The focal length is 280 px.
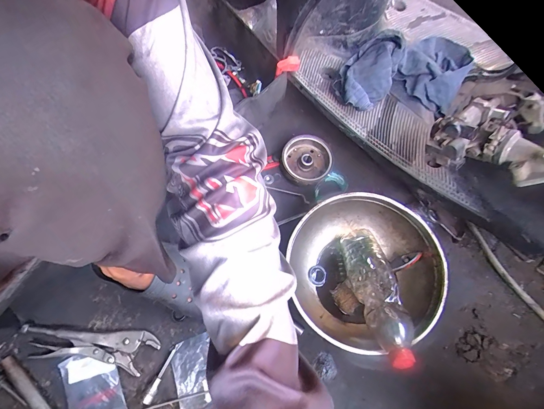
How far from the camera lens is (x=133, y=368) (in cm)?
49.6

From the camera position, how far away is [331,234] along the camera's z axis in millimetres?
563

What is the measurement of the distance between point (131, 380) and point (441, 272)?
56.2cm

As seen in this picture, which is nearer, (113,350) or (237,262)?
(237,262)

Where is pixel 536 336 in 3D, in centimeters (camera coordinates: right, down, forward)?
(44.8, 22.3, 48.0)

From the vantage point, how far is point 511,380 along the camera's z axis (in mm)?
469

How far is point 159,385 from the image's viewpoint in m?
0.492

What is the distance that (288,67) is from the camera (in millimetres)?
558

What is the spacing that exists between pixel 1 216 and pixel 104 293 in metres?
0.467

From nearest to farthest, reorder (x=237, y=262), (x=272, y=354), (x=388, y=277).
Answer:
1. (x=272, y=354)
2. (x=237, y=262)
3. (x=388, y=277)

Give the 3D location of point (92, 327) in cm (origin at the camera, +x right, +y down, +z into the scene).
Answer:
(-33.7, 23.1, 53.4)

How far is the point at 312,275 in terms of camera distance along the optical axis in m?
0.538

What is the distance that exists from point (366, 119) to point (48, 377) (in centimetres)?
73.7

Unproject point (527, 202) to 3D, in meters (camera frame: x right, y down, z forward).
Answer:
(0.352, -0.003, 0.390)

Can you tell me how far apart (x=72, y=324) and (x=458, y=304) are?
0.717 metres

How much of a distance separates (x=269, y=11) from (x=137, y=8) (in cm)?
70.3

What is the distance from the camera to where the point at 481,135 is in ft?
1.167

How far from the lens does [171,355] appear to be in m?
0.506

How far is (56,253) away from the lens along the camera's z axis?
20.6 cm

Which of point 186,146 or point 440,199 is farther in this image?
point 440,199

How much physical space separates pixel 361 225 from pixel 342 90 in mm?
265

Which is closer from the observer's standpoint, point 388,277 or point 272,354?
point 272,354

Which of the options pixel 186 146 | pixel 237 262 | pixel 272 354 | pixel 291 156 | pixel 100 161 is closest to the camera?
pixel 100 161
